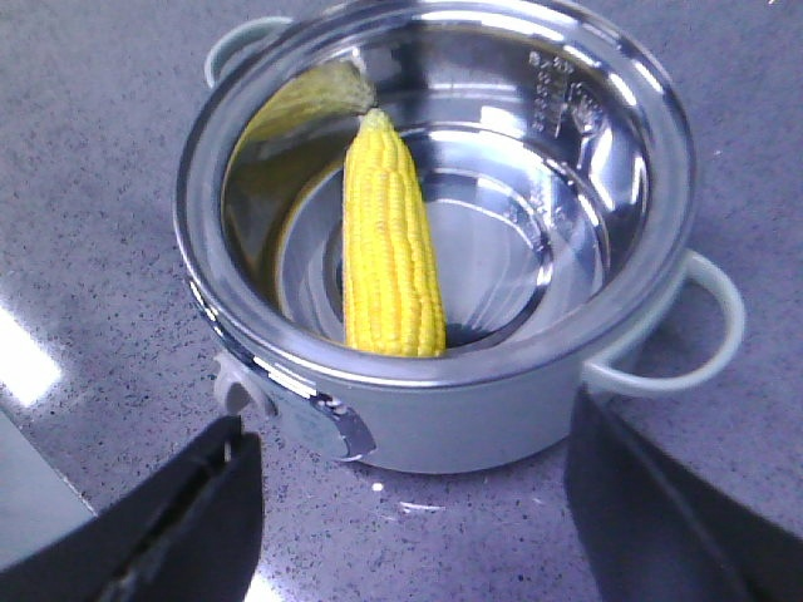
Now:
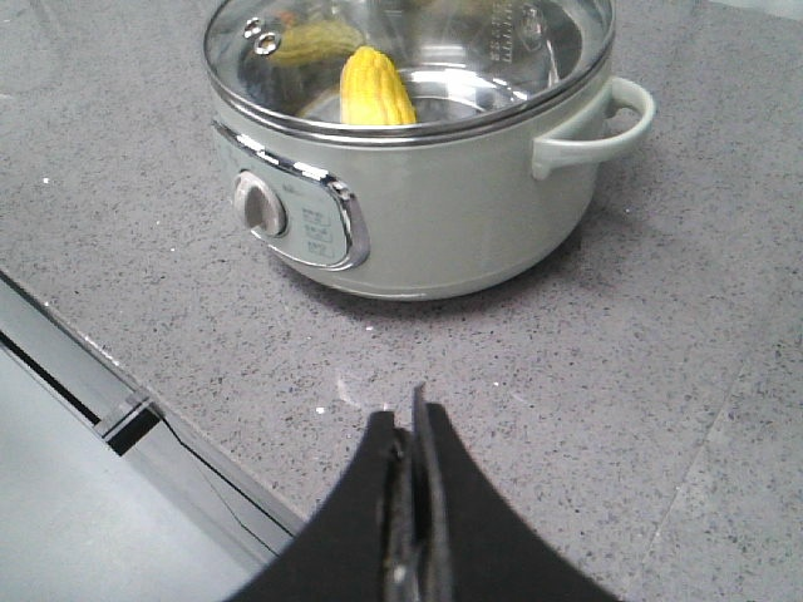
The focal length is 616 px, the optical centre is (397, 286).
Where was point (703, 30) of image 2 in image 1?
[787, 49]
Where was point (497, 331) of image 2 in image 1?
[523, 502]
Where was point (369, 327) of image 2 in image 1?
[377, 486]
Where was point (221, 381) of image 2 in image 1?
hidden
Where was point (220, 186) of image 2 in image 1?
hidden
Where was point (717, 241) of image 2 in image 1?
[787, 383]
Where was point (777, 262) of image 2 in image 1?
out of view
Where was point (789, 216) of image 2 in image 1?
out of view
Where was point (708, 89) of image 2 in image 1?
[789, 144]
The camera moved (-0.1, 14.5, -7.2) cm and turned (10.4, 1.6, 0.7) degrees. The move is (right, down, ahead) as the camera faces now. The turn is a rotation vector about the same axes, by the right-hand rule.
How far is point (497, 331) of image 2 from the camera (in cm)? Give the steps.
In image 1: (523, 502)
Lens distortion: small
With the camera's turn undone = (523, 502) rotated by (-10.4, -1.6, -0.7) degrees = (519, 634)
Shift in y = 634 - 331 = 303 px
Pixels from centre = 634 - 286 = 348 px
Depth = (focal length * move down - pixels from centre * move ahead) / shift = (616 * 14.5 - 348 * (-7.2)) / 303 = (8932 - (-2505.6)) / 303 = 11437.6 / 303 = 37.7 cm
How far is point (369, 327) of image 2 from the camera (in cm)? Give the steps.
In image 1: (377, 486)
Lens distortion: small
With the camera's turn undone = (377, 486) rotated by (-10.4, -1.6, -0.7) degrees = (361, 620)
Shift in y = 620 - 327 = 293 px
Pixels from centre = 620 - 286 = 334 px
Depth = (focal length * move down - pixels from centre * move ahead) / shift = (616 * 14.5 - 334 * (-7.2)) / 293 = (8932 - (-2404.8)) / 293 = 11336.8 / 293 = 38.7 cm
